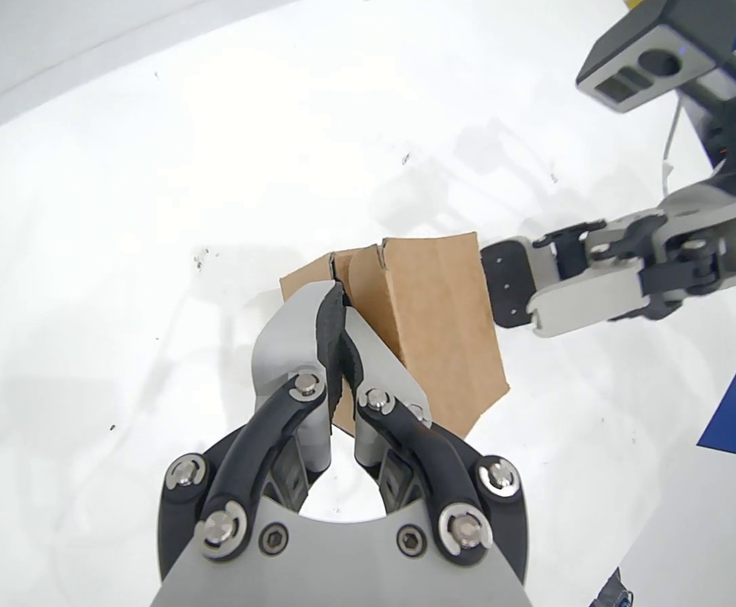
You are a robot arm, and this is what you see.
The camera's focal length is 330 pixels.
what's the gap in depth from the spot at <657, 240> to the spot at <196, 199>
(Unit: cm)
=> 4.9 centimeters
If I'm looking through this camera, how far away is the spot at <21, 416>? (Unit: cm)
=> 15.4 centimeters
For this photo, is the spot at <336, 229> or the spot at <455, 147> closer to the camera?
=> the spot at <336, 229>
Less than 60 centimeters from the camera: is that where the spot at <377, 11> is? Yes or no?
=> yes
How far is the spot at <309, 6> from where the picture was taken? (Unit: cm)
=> 24.8 centimeters
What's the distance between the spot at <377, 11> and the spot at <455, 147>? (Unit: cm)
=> 13.2 centimeters
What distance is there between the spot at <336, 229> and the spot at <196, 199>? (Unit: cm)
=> 9.7 centimeters
